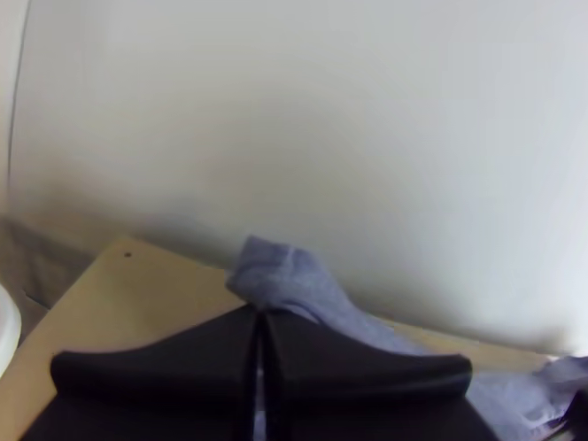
[request] whats closer to the camera the spot at (444, 305) or the spot at (338, 86)
[reply] spot at (338, 86)
[request] Report the depth value at the spot at (81, 86). Give it in m.
[reply] 0.328
[request] From the camera's point of view, is the spot at (439, 232) or the spot at (397, 17) farther away?
[reply] spot at (439, 232)
[request] How far is the spot at (352, 150) from where the picture was taken in m?
[reply] 0.359
[request] camera to the spot at (34, 41) distance pls
Give it in m.
[reply] 0.291
[request] how far between the spot at (338, 86) and the spot at (439, 232)
Give it in m.
[reply] 0.241
[request] How far is it from the spot at (34, 41) over to the spot at (397, 17) in m?
[reply] 0.538
